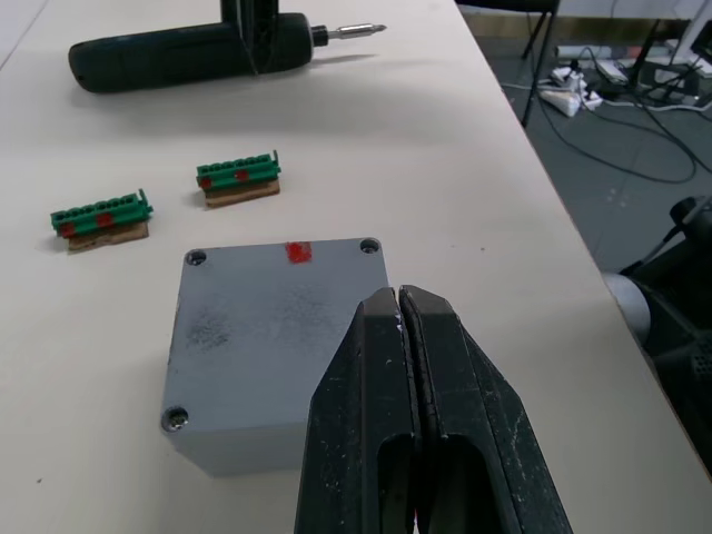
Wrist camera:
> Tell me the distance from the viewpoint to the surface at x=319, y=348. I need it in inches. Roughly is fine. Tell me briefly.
The range from the camera to the surface at x=319, y=348 is 5 in.
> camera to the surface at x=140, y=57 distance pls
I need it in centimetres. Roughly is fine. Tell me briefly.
Seen from the camera, the surface at x=140, y=57 lies at a depth of 29 cm.
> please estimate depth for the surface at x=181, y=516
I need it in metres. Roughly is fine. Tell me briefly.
The surface at x=181, y=516 is at a depth of 0.15 m.
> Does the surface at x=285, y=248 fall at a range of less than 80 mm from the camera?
No.
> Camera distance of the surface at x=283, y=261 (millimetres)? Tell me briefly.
The surface at x=283, y=261 sits 154 mm from the camera.
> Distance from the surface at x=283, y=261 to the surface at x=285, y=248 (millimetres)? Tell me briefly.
The estimated distance from the surface at x=283, y=261 to the surface at x=285, y=248 is 6 mm.
